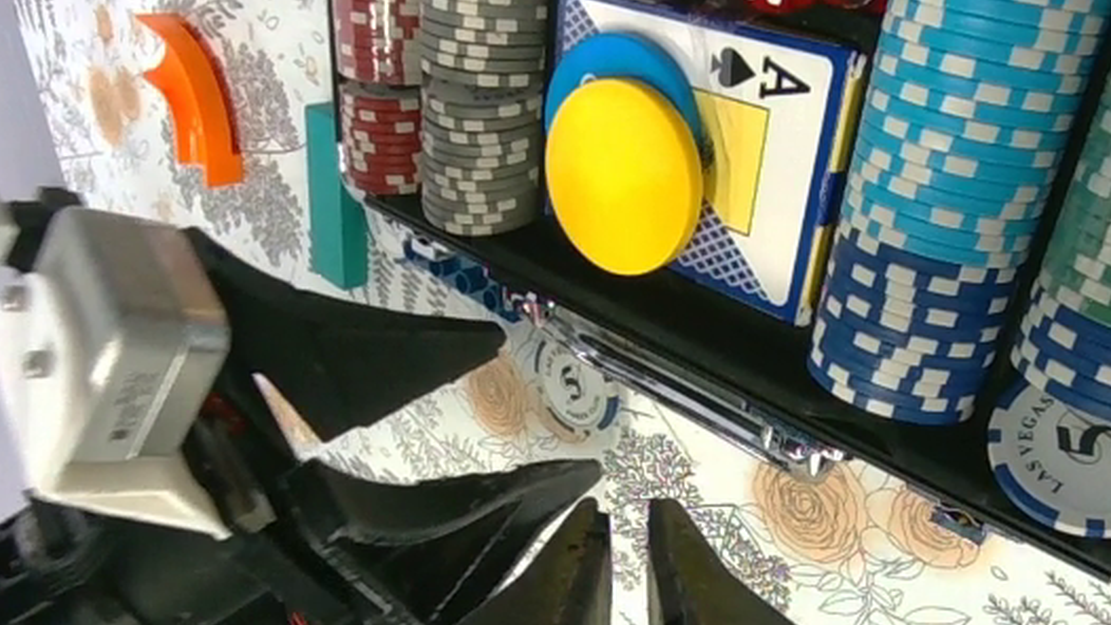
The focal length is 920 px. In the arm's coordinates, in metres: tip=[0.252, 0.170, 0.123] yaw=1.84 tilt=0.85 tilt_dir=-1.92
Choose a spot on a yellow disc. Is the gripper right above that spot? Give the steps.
Yellow disc: at (622, 155)
Where the gripper would land: (854, 387)
Error right in the picture ≈ -0.074 m
Error up in the picture ≈ 0.040 m
Picture right, in the arm's axes = (cos(yaw), sin(yaw)) = (cos(1.84), sin(1.84)) = (-0.266, 0.964)
Picture up, in the arm's axes = (-sin(yaw), cos(yaw)) = (-0.964, -0.266)
Move = error right × picture right + error up × picture up = -0.074 × (-0.266, 0.964) + 0.040 × (-0.964, -0.266) = (-0.019, -0.082) m
Goal = tip + move = (0.252, 0.170) + (-0.019, -0.082) = (0.233, 0.088) m
Distance to move = √((-0.019)² + (-0.082)²) = 0.084 m
Lined up (within 0.02 m)? 0.084 ≥ 0.02, so no
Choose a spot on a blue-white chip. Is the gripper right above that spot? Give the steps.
Blue-white chip: at (1101, 478)
Where the gripper would land: (854, 387)
Error right in the picture ≈ 0.049 m
Error up in the picture ≈ -0.009 m
Picture right, in the arm's axes = (cos(yaw), sin(yaw)) = (cos(1.84), sin(1.84)) = (-0.266, 0.964)
Picture up, in the arm's axes = (-sin(yaw), cos(yaw)) = (-0.964, -0.266)
Move = error right × picture right + error up × picture up = 0.049 × (-0.266, 0.964) + (-0.009) × (-0.964, -0.266) = (-0.004, 0.050) m
Goal = tip + move = (0.252, 0.170) + (-0.004, 0.050) = (0.248, 0.220) m
Distance to move = √((-0.004)² + 0.050²) = 0.050 m
Lined up (within 0.02 m)? 0.050 ≥ 0.02, so no
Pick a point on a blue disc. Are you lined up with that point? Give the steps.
Blue disc: at (615, 55)
Where the gripper would land: (854, 387)
Error right in the picture ≈ -0.082 m
Error up in the picture ≈ 0.063 m
Picture right, in the arm's axes = (cos(yaw), sin(yaw)) = (cos(1.84), sin(1.84)) = (-0.266, 0.964)
Picture up, in the arm's axes = (-sin(yaw), cos(yaw)) = (-0.964, -0.266)
Move = error right × picture right + error up × picture up = -0.082 × (-0.266, 0.964) + 0.063 × (-0.964, -0.266) = (-0.039, -0.096) m
Goal = tip + move = (0.252, 0.170) + (-0.039, -0.096) = (0.213, 0.074) m
Distance to move = √((-0.039)² + (-0.096)²) = 0.104 m
Lined up (within 0.02 m)? 0.104 ≥ 0.02, so no
